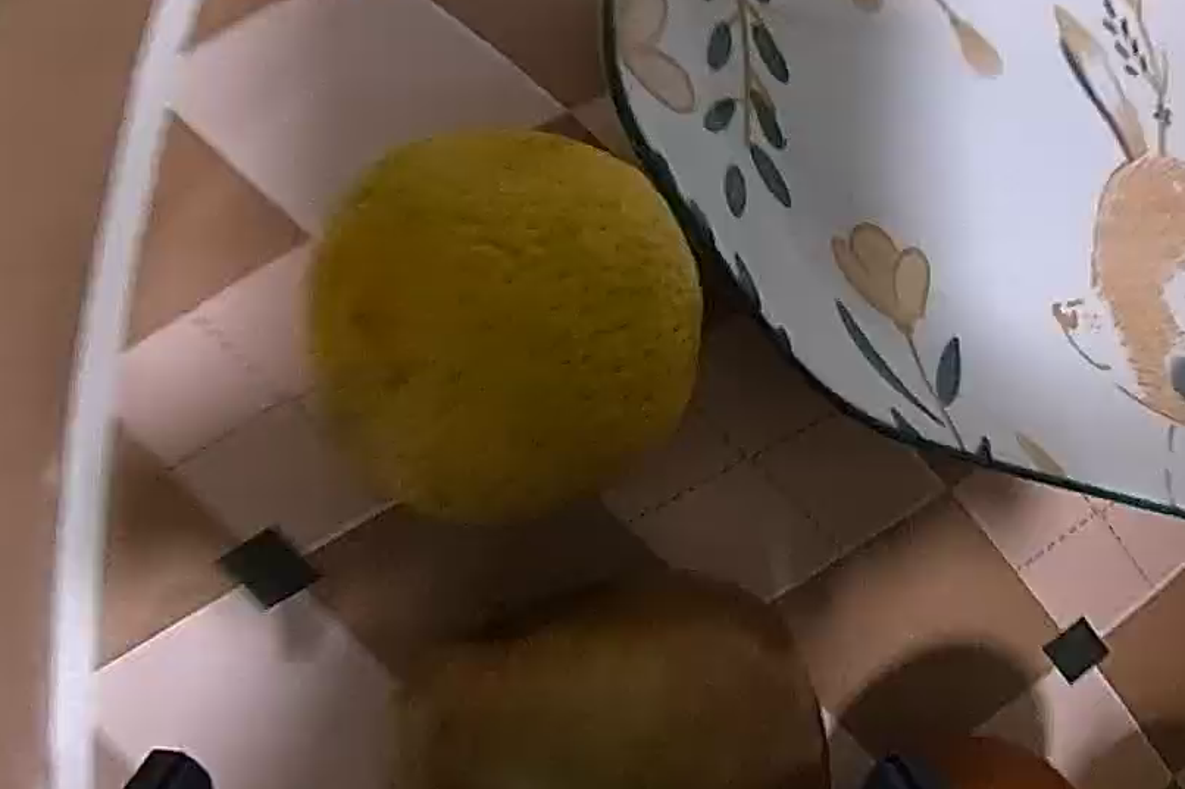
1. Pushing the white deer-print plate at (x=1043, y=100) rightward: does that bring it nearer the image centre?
no
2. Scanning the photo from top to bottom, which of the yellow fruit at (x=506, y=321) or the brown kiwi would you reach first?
the yellow fruit
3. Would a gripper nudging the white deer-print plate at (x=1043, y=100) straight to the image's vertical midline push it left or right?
left
